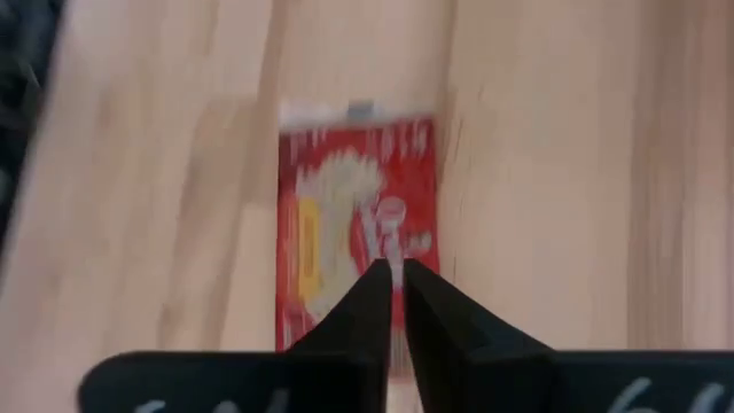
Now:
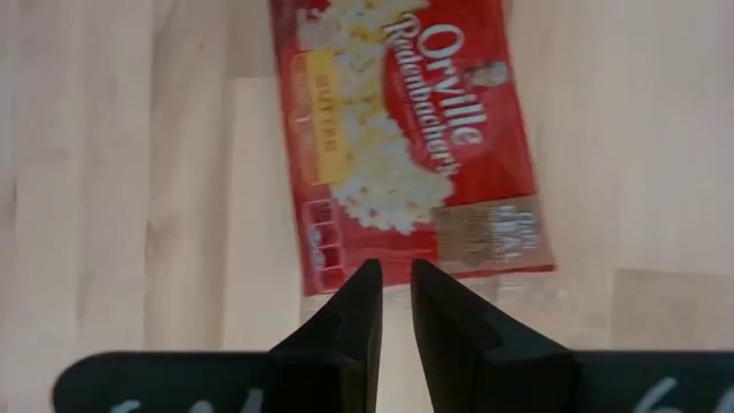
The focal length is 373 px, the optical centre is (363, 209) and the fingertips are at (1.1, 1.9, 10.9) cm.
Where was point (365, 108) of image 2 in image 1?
[335, 250]
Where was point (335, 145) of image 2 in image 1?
[313, 271]
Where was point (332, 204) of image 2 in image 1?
[303, 312]
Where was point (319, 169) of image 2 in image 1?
[298, 286]
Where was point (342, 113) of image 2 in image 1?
[320, 248]
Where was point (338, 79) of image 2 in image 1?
[320, 227]
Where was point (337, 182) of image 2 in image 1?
[309, 298]
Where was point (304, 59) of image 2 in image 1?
[298, 208]
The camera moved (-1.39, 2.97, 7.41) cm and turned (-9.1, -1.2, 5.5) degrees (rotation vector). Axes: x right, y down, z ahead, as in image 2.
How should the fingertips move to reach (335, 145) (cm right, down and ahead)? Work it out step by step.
In image 1: (313, 271)
Lens distortion: small
Without the rotation = (313, 271) rotated by (9.1, 1.2, -5.5) degrees = (325, 215)
Disparity in y = 215 − 145 = 70 px
Pixels from centre = 215 − 209 = 6 px
Depth = (focal length × move down − pixels from centre × move ahead) ÷ disparity = (373 × 2.97 − 6 × 7.41) ÷ 70 = (1107.81 − 44.46) ÷ 70 = 1063.35 ÷ 70 = 15.2 cm
Right of the camera = (x − centre x) × depth ÷ focal length = (335 − 363) × 15.2 ÷ 373 = -1.1 cm
Down from the camera = (y − centre y) × depth ÷ focal length = (145 − 209) × 15.2 ÷ 373 = -2.6 cm
From the fingertips = (right, down, depth) − fingertips = (-1.1, -2.6, 15.2) − (1.1, 1.9, 10.9) = (-2.2, -4.5, 4.3) cm
If I closed now, would that point be between the fingertips? no
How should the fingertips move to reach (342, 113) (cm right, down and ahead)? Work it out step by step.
In image 1: (320, 248)
Lens distortion: small
Without the rotation = (320, 248) rotated by (9.1, 1.2, -5.5) degrees = (329, 192)
Disparity in y = 192 − 113 = 79 px
Pixels from centre = 192 − 209 = -17 px
Depth = (focal length × move down − pixels from centre × move ahead) ÷ disparity = (373 × 2.97 − (-17) × 7.41) ÷ 79 = (1107.81 − (-125.97)) ÷ 79 = 1233.78 ÷ 79 = 15.6 cm
Right of the camera = (x − centre x) × depth ÷ focal length = (342 − 363) × 15.6 ÷ 373 = -0.9 cm
Down from the camera = (y − centre y) × depth ÷ focal length = (113 − 209) × 15.6 ÷ 373 = -4.0 cm
From the fingertips = (right, down, depth) − fingertips = (-0.9, -4.0, 15.6) − (1.1, 1.9, 10.9) = (-2.0, -5.9, 4.7) cm
If I closed now, would that point be between the fingertips? no
